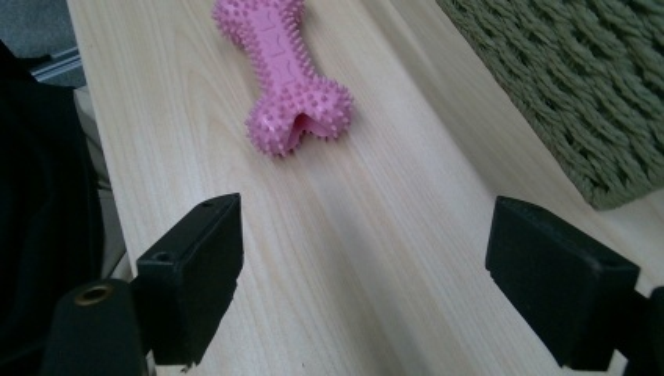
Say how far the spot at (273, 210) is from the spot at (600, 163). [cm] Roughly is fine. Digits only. 16
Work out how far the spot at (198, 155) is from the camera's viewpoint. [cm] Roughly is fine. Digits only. 20
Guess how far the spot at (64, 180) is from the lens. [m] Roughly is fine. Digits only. 0.28
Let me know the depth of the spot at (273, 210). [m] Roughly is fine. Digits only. 0.19
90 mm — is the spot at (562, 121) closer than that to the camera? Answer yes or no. no
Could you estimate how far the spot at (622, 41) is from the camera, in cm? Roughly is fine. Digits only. 13
